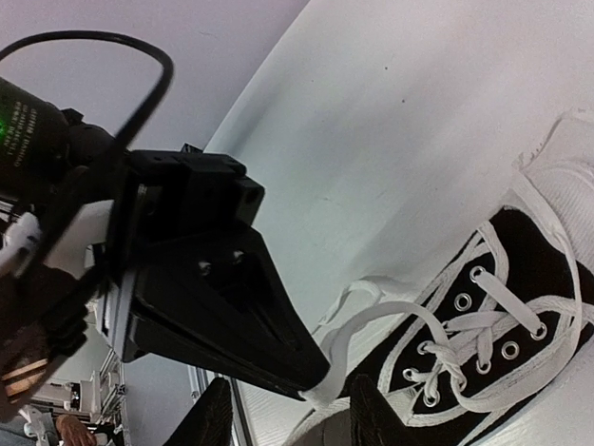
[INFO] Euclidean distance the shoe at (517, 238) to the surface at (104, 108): 65 centimetres
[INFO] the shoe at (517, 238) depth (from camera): 14 centimetres
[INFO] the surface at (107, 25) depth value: 41 centimetres
